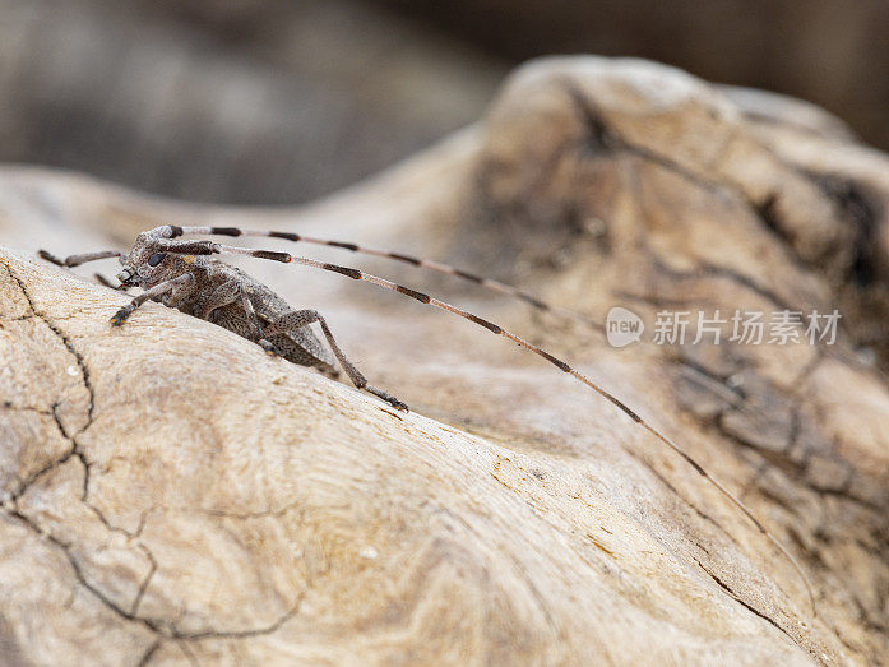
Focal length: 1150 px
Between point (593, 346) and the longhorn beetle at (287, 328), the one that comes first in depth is the longhorn beetle at (287, 328).
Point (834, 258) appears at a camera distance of 10.5 cm.
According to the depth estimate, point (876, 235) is 10.4 cm from the camera.
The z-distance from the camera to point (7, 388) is 5.9 cm.
